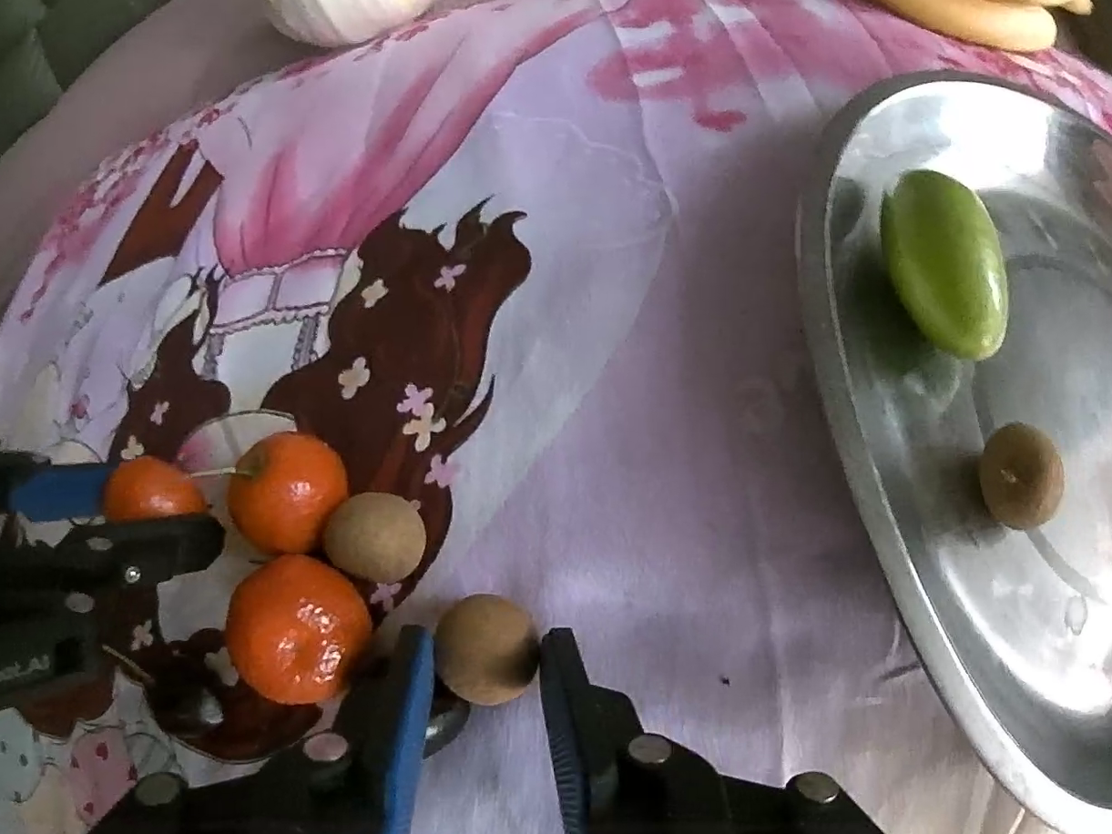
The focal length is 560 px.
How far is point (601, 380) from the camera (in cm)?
14.6
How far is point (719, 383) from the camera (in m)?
0.13
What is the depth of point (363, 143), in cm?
20.7
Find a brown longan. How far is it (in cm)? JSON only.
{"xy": [488, 649], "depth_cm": 12.4}
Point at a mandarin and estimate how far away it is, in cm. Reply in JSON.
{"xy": [150, 492], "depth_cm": 15.3}
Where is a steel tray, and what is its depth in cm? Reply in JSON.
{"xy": [833, 363], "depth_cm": 9.7}
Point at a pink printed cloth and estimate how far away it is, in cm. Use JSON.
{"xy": [651, 400], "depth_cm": 14.0}
